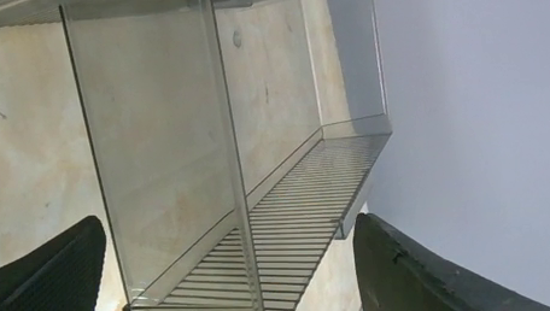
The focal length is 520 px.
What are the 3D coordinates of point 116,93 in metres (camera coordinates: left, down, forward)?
(0.043, -0.017, 0.138)

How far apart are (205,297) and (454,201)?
0.668 metres

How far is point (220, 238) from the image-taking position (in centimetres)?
13.8

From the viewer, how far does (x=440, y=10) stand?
674mm

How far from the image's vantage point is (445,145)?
731mm

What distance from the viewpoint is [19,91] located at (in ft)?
0.631

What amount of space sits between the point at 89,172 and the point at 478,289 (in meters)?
0.177

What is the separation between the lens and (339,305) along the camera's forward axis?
0.549 metres

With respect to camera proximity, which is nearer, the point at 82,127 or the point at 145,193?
the point at 145,193

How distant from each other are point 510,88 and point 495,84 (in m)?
0.019

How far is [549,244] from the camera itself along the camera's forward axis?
2.418ft

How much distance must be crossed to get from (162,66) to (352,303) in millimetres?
517

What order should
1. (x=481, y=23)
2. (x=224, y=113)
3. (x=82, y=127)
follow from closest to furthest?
1. (x=224, y=113)
2. (x=82, y=127)
3. (x=481, y=23)

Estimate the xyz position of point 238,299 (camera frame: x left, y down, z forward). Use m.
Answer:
(0.010, 0.039, 0.140)

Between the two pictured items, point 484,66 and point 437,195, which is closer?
point 484,66

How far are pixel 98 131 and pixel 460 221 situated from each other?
701 millimetres

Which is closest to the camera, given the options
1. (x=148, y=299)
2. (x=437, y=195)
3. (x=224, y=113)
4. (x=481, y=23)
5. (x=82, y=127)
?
(x=224, y=113)

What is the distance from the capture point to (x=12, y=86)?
190 millimetres

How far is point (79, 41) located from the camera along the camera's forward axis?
13.6cm

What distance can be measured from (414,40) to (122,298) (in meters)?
0.565

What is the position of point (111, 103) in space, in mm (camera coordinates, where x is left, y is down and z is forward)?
(45, -14, 139)

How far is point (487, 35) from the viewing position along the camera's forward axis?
0.669 metres
